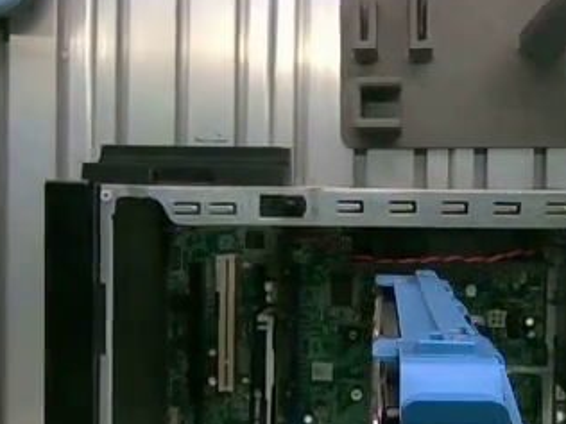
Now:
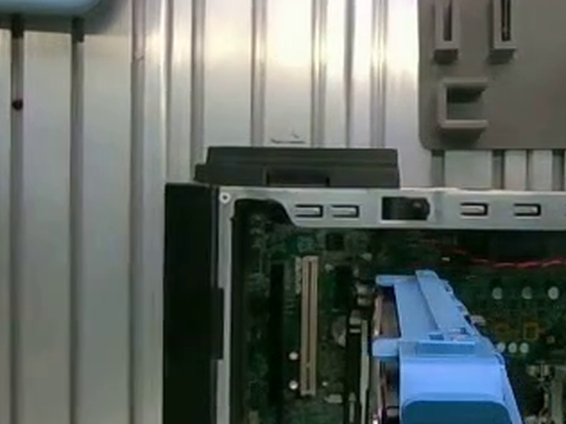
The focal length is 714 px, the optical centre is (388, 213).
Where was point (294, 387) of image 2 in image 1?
[213, 383]
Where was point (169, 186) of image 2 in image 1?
[49, 184]
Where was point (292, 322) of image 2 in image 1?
[212, 320]
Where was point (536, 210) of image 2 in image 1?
[411, 207]
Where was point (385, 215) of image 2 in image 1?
[262, 212]
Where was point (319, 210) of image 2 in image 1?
[197, 207]
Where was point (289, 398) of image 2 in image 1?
[209, 394]
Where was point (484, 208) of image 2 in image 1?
[360, 205]
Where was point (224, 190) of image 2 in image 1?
[106, 188]
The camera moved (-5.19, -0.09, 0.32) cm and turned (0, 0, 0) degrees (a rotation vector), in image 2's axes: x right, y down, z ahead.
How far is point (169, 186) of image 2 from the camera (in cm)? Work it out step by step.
Match in image 1: (49, 184)
Lens distortion: small
With the camera's turn undone = (49, 184) rotated by (0, 0, 0) degrees = (49, 184)
Disparity in x = 49 - 169 = -120 px
Pixels from centre = 49 - 388 = -339 px
Depth = (focal length * move right - pixels from centre * move ahead) / disparity = (714 * (-5.19) - (-339) * 0.32) / (-120) = (-3705.66 - (-108.48)) / (-120) = -3597.18 / (-120) = 30.0 cm
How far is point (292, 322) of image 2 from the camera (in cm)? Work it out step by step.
Match in image 1: (212, 320)
Lens distortion: small
With the camera's turn undone = (212, 320) rotated by (0, 0, 0) degrees = (212, 320)
Disparity in x = 212 - 292 = -80 px
Pixels from centre = 212 - 388 = -176 px
Depth = (focal length * move right - pixels from centre * move ahead) / disparity = (714 * (-5.19) - (-176) * 0.32) / (-80) = (-3705.66 - (-56.32)) / (-80) = -3649.34 / (-80) = 45.6 cm
